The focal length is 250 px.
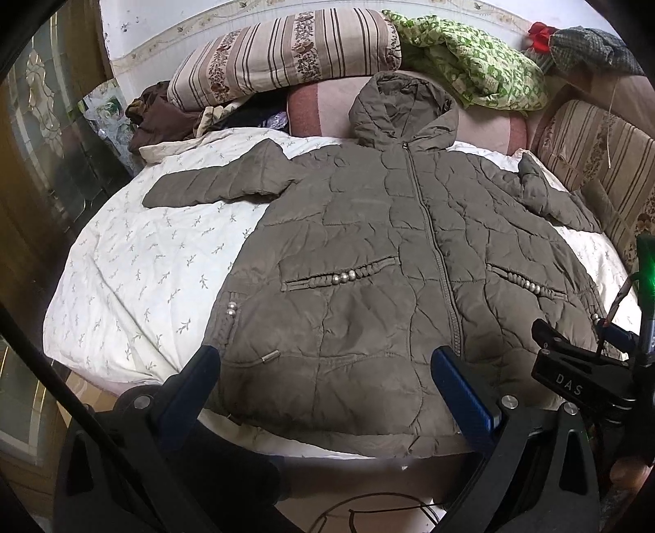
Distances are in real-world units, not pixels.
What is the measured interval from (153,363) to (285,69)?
2.524ft

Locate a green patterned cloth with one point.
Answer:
(470,58)

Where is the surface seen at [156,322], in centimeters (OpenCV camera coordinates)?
(-22.8, 6.5, 27.9)

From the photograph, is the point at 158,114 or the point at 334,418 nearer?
the point at 334,418

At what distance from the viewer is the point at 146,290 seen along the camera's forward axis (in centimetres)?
31.9

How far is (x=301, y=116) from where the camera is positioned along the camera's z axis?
65.3 centimetres

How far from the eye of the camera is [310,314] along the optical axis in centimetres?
25.5

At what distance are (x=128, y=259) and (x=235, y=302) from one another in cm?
31.0

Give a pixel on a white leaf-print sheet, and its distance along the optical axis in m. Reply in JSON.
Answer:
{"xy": [135, 262], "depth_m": 0.368}

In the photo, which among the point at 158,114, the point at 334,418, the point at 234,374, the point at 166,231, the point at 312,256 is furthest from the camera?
the point at 158,114

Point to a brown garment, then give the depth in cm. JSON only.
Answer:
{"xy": [159, 118], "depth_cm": 58.4}

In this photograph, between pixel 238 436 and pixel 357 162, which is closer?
pixel 238 436

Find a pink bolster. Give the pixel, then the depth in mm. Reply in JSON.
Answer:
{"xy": [319, 107], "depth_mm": 623}

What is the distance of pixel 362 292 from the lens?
263 mm

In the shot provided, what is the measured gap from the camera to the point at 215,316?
256 mm

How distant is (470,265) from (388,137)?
0.392m

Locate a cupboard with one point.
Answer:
(53, 164)

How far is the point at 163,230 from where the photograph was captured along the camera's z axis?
16.59 inches

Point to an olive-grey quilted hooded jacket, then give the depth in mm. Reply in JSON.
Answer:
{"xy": [381, 246], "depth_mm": 300}

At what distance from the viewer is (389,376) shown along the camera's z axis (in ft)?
0.650

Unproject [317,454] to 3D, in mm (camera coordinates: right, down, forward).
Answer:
(-9, 185, 211)

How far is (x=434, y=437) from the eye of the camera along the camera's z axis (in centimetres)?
17.9

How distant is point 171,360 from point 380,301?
254 millimetres
